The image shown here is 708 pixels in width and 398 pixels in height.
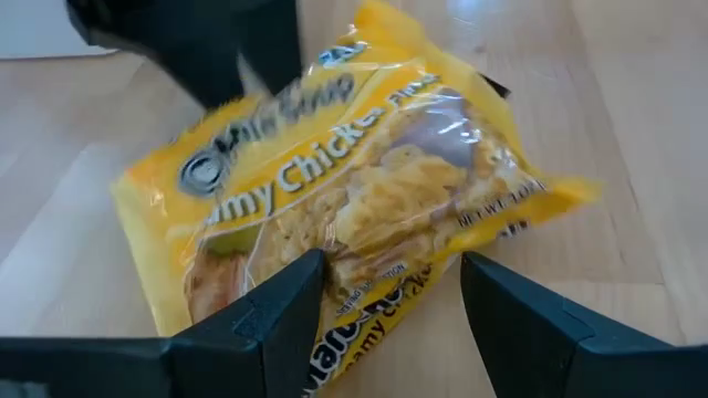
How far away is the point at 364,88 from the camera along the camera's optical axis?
116mm

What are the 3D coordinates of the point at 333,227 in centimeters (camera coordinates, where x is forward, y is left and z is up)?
(10.3, 0.7, -0.7)

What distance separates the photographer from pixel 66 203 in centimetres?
17.6

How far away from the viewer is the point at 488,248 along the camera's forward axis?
12.3 cm

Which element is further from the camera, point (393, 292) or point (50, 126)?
point (50, 126)

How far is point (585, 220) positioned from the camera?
12.4 cm

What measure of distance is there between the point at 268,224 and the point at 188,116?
0.120 meters

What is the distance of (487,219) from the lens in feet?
0.337

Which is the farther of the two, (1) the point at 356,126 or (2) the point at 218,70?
(2) the point at 218,70

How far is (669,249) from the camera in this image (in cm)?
11.3

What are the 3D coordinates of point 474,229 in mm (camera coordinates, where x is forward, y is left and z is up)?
(103, -34, -8)

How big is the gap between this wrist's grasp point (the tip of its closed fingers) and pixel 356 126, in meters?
0.044

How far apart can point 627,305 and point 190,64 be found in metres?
0.184

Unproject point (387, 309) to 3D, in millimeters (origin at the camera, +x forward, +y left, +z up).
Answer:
(107, -9, -32)

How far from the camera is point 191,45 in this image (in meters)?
0.153

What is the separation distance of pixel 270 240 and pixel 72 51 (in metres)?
0.261

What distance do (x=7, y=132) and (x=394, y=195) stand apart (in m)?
0.255

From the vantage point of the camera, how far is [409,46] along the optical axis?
12.3 cm

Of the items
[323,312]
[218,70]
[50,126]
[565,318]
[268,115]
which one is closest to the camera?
[565,318]

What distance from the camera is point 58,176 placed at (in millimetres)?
187

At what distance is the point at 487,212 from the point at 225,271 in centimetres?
7.9

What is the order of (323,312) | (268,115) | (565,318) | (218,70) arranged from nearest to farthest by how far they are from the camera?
(565,318) < (323,312) < (268,115) < (218,70)

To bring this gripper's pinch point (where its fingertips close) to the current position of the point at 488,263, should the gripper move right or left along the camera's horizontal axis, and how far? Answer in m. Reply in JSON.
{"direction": "right", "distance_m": 0.025}

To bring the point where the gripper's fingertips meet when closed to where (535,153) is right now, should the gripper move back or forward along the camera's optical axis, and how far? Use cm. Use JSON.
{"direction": "forward", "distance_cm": 3.2}

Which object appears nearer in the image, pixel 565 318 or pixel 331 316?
pixel 565 318

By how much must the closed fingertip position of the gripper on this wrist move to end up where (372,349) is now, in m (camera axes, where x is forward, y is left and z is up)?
(0.000, 0.005, -0.026)

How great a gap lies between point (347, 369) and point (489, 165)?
7.4 cm
